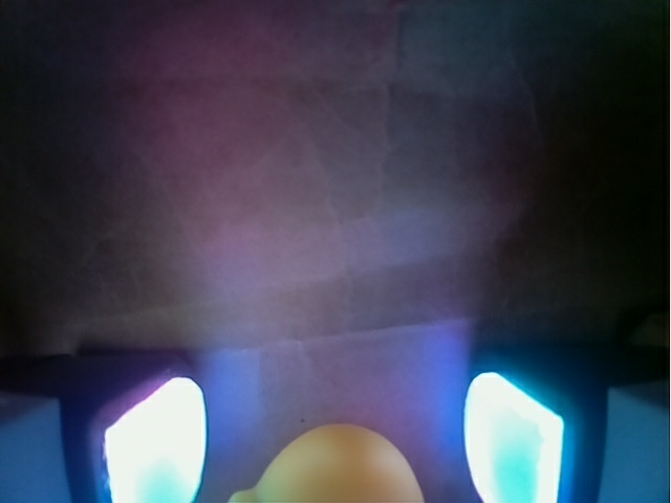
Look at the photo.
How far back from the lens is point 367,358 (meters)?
Approx. 0.071m
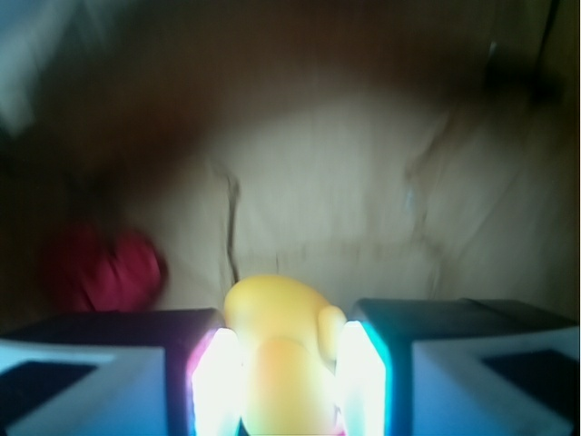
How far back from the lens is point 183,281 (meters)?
Approx. 0.168m
